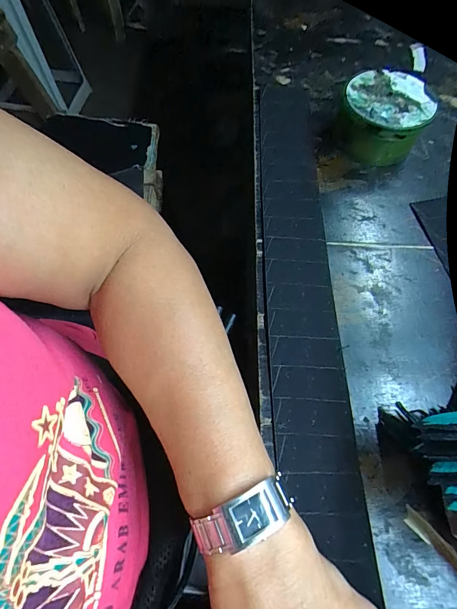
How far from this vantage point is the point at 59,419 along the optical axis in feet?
0.559

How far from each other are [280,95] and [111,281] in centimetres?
37.9

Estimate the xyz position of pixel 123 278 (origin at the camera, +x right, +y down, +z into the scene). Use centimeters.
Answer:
(-6.3, -1.6, 20.4)

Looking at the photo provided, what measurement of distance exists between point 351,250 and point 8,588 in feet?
1.141

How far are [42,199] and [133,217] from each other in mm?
52

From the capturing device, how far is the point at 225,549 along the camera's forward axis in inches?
6.31

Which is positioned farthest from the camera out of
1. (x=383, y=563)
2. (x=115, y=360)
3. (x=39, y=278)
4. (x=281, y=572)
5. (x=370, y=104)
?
(x=370, y=104)

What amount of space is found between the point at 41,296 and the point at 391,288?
302 mm

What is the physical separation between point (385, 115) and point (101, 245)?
331 mm

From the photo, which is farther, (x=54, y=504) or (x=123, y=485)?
(x=123, y=485)

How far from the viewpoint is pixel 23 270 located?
0.574 ft

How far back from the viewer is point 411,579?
232 millimetres

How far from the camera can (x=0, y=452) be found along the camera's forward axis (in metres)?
0.135

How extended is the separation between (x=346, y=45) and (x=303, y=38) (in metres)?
0.062

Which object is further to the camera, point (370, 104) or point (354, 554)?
point (370, 104)

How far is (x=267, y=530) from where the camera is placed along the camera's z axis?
0.527ft

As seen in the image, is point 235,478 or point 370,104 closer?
point 235,478

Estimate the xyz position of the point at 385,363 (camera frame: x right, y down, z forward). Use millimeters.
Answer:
(139, 52, 297)

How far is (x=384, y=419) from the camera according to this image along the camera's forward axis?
0.276m

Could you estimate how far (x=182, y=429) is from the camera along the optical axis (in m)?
0.185

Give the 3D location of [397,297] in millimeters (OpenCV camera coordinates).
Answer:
(165, -6, 326)

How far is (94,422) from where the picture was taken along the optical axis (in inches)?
8.82

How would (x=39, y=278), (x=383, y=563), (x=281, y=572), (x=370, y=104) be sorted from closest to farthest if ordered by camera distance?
(x=281, y=572), (x=39, y=278), (x=383, y=563), (x=370, y=104)
